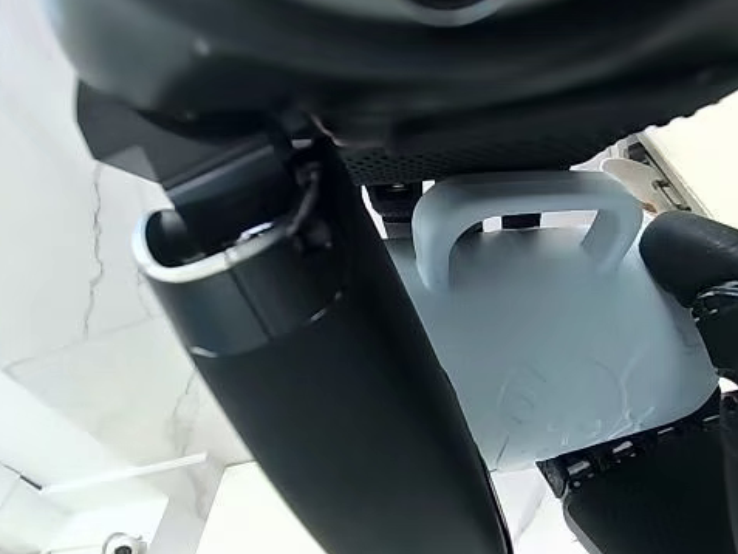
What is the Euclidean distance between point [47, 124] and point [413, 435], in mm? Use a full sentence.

The distance from point [47, 124] to point [413, 435] is 910 mm.

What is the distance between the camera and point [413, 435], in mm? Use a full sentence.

Point [413, 435] has a depth from the camera of 68 mm.

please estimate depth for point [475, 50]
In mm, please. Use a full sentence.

The distance between the lens and point [475, 50] is 46 mm.

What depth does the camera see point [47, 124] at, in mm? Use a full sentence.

Point [47, 124] has a depth from the camera of 775 mm.

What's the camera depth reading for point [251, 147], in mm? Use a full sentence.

Point [251, 147] appears at a camera distance of 56 mm.

